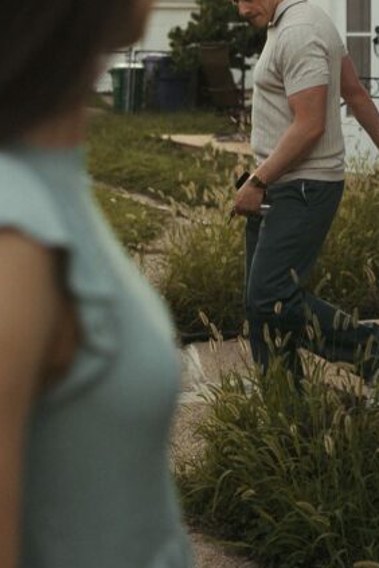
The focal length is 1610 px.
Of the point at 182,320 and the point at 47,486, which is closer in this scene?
the point at 47,486

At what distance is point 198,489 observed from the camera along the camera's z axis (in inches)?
226

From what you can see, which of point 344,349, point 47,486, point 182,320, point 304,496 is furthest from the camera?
point 182,320

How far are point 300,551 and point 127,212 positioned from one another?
8896 mm

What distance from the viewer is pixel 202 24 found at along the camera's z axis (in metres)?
28.1

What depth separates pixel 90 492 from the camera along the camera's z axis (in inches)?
50.3

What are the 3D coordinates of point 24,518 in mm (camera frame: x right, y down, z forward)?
(-128, 183, 1273)

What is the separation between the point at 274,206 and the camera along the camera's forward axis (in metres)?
6.56

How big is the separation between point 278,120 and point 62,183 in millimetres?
5325

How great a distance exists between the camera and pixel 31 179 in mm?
1241

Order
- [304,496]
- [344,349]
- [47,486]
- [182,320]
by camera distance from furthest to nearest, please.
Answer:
[182,320], [344,349], [304,496], [47,486]

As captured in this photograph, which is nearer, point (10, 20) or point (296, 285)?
point (10, 20)

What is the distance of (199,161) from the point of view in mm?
17913

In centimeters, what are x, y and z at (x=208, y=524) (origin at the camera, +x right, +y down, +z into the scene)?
(7, 84, 569)

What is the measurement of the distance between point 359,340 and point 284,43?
1.21 meters

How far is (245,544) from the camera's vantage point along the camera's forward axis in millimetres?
5278

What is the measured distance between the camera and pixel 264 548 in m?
5.19

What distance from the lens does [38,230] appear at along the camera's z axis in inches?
46.4

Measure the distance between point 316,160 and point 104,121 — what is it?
19.5 meters

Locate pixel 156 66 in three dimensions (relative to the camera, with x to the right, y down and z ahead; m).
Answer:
(-0.61, -4.00, 29.49)

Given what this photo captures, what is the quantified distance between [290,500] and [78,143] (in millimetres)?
3860

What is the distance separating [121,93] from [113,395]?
28857 millimetres

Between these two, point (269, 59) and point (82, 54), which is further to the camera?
point (269, 59)
